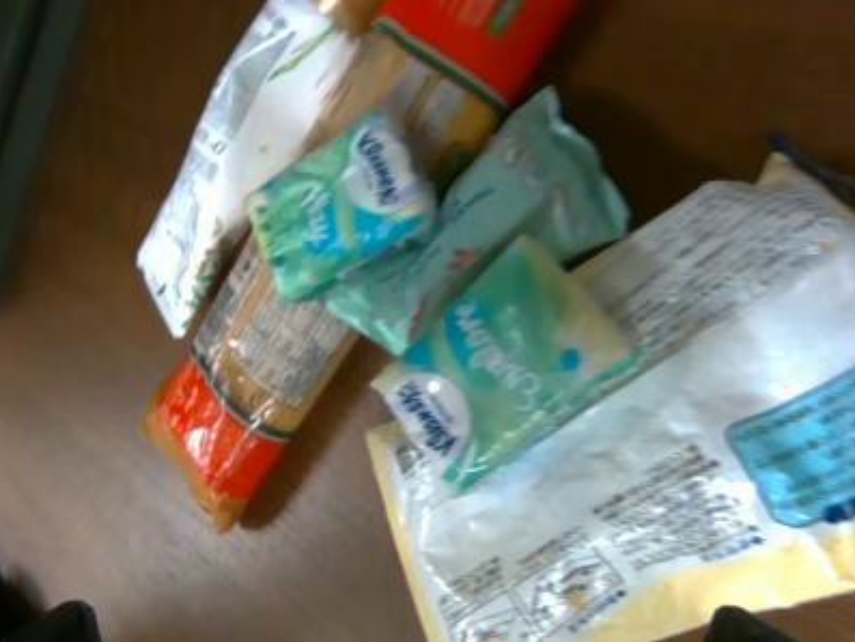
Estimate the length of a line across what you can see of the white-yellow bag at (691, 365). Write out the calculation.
Real span ≈ 12.3 cm
Endpoints: (640, 231), (784, 605)
Span in the image = √((784 - 640)² + (605 - 231)²) = 401 px
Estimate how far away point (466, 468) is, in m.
0.225
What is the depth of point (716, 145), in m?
0.254
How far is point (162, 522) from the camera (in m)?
0.417
